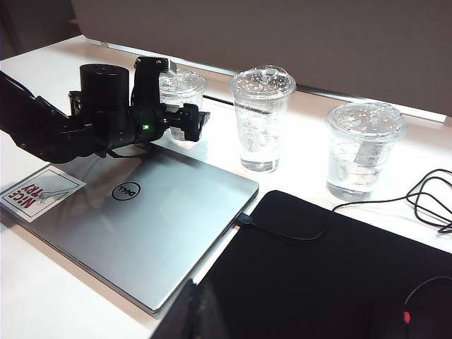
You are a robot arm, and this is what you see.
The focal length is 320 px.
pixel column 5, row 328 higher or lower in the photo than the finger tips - Lower.
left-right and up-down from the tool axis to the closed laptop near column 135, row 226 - Left by 11.8cm; down by 19.8cm.
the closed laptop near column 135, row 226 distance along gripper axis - 24.9cm.
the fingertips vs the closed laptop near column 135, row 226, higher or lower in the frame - Lower.
